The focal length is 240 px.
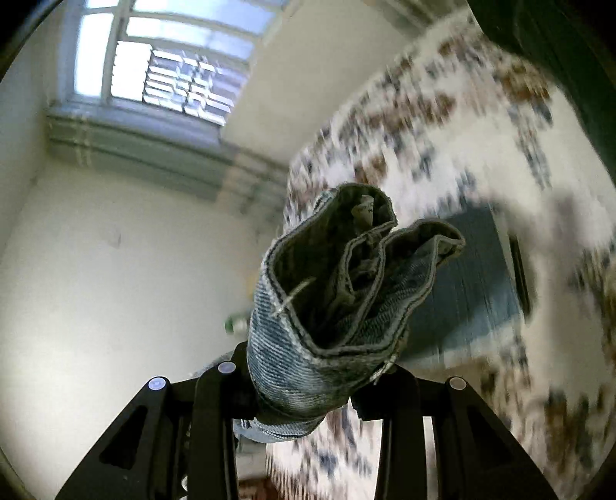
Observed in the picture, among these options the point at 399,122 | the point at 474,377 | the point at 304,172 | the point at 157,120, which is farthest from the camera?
the point at 157,120

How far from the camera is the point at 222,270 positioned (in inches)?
77.95

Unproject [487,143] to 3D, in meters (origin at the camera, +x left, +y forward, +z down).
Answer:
(-0.401, 0.362, -0.258)

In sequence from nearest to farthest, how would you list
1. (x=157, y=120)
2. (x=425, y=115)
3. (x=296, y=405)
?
(x=296, y=405) → (x=425, y=115) → (x=157, y=120)

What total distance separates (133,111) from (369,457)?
7.876ft

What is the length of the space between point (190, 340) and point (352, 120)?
1.81 meters

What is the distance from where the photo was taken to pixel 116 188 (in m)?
1.59

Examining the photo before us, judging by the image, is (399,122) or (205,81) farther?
(205,81)

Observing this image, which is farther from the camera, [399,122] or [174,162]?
[174,162]

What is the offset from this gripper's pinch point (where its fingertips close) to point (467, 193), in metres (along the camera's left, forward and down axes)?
(-0.341, 0.274, -0.177)

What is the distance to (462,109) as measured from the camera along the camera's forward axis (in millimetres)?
420

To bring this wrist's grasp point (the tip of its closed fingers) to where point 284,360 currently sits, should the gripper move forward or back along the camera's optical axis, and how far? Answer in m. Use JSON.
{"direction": "back", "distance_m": 0.068}

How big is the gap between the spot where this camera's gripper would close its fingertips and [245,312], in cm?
193.3

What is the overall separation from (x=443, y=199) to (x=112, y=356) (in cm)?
215.1

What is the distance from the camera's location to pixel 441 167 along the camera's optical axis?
47.2 centimetres

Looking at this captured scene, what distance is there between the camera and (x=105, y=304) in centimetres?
133.9

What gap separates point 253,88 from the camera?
1.08 metres

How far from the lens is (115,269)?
1.45 metres

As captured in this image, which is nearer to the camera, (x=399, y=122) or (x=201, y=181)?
(x=399, y=122)

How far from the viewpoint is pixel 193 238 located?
191.8 centimetres

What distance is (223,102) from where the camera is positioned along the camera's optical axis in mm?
1378

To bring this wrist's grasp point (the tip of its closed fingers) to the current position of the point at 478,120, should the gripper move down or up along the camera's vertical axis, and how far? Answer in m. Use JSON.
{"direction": "up", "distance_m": 0.370}

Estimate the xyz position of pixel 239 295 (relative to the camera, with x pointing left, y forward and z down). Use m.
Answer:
(0.571, 1.977, 0.312)

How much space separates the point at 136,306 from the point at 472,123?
2141mm

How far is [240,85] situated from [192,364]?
2.08 metres

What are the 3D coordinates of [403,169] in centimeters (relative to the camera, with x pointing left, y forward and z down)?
(-27.0, 58.1, -25.0)

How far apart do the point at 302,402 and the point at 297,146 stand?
1.62 metres
